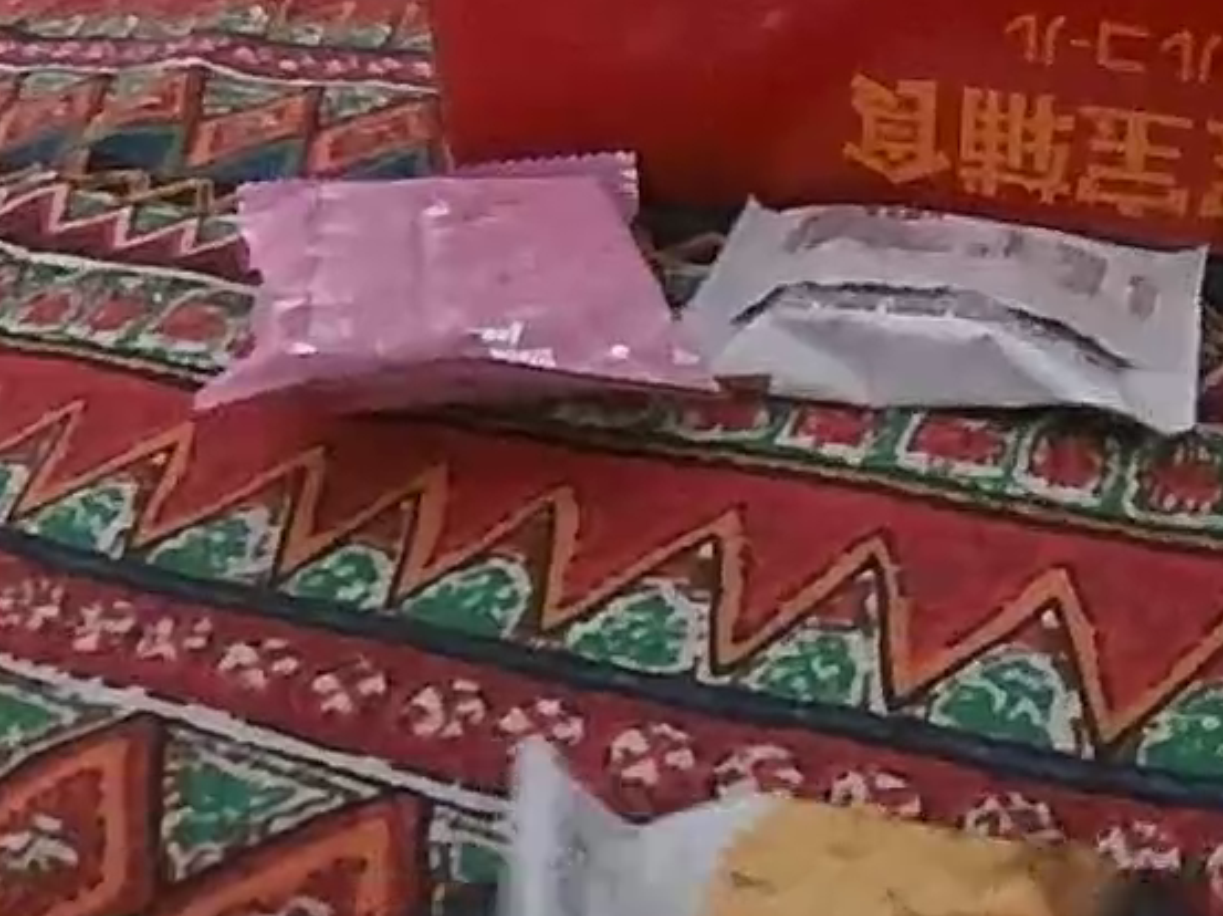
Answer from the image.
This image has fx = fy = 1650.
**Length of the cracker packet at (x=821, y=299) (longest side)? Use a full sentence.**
Along its longest axis, the cracker packet at (x=821, y=299) measures 83 mm.

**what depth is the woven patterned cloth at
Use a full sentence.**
The camera is separated from the woven patterned cloth by 204 mm.

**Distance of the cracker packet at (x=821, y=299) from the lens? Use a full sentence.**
From the viewpoint of this photo, the cracker packet at (x=821, y=299) is 260 mm away.

